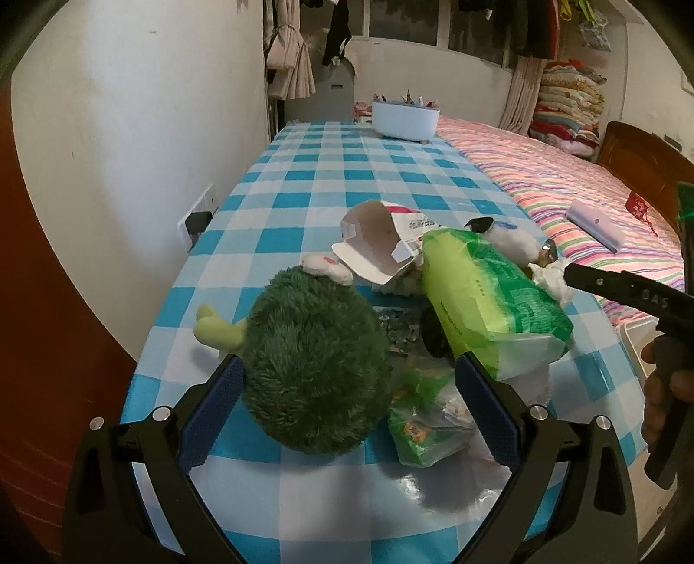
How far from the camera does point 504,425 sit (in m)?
0.06

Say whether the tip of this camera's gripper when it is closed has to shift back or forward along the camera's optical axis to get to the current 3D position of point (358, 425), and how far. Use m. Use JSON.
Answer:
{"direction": "back", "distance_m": 0.020}

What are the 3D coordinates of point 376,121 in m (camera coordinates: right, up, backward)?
(0.083, 0.490, -0.688)

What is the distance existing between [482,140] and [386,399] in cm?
107.2

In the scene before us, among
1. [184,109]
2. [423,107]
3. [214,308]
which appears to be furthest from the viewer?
[423,107]

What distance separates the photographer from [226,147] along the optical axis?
32.05 inches

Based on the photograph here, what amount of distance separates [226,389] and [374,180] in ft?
1.48

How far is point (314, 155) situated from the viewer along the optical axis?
1.865 ft

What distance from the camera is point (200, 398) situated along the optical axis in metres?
0.07

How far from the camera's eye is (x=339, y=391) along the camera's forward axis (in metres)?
0.10

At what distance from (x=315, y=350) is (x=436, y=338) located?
5.33 inches

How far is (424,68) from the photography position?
1.89m

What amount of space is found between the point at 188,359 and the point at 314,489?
14.8 centimetres

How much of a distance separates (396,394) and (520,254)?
19.5 centimetres

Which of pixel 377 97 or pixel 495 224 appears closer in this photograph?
pixel 495 224

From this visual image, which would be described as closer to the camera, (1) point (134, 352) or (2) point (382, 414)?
(2) point (382, 414)

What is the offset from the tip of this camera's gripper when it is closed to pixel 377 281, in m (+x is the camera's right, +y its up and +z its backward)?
(0.021, 0.037, -0.063)

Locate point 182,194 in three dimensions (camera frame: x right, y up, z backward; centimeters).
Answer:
(-42.6, 23.3, -56.1)

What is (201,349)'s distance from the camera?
0.20 metres

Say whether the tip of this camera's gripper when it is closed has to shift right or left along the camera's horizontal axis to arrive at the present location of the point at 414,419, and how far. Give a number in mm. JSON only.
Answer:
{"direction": "right", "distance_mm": 39}

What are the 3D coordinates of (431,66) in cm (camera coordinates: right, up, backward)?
(81.2, 215.2, -187.6)

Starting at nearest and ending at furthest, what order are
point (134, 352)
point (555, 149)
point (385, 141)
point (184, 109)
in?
1. point (134, 352)
2. point (184, 109)
3. point (385, 141)
4. point (555, 149)

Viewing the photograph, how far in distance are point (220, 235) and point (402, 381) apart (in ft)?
0.97

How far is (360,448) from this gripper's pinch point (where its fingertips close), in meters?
0.08

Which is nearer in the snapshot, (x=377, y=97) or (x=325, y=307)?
(x=325, y=307)

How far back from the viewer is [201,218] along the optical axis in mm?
594

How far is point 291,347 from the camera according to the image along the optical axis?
10.7cm
